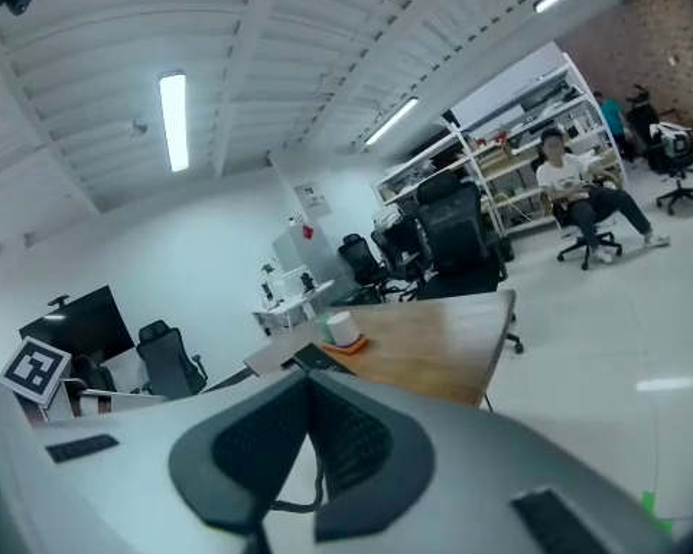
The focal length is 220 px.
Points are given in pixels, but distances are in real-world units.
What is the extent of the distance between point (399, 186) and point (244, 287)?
3191mm

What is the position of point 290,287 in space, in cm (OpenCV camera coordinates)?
(-48.1, 9.8, 185.4)

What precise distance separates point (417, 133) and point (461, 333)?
14.047ft

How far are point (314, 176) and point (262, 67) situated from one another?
5.838ft

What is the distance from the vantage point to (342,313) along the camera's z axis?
68.9cm

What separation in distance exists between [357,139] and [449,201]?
10.154 feet

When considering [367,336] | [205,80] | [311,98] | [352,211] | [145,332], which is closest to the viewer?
[367,336]

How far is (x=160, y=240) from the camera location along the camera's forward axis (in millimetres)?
1884

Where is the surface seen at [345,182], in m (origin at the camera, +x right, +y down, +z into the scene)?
(0.020, -1.567, 3.454)

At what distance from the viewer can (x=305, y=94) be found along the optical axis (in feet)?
6.380

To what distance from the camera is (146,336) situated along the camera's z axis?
152.7cm

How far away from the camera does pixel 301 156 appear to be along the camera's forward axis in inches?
117.92

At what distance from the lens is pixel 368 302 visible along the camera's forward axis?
2.174 metres

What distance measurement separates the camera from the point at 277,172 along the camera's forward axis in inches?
109.69

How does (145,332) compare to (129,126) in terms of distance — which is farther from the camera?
(145,332)

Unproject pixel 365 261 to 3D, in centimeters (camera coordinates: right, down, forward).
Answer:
(26.8, -20.5, 299.1)

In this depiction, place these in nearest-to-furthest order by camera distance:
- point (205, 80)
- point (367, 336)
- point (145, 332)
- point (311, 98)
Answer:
point (367, 336) → point (205, 80) → point (145, 332) → point (311, 98)

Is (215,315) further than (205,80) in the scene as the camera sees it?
Yes

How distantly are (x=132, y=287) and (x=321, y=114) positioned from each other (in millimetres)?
3114

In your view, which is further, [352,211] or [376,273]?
[352,211]

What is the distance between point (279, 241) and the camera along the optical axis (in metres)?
2.523

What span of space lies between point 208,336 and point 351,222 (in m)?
2.543

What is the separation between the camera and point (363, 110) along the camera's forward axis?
2.775 meters
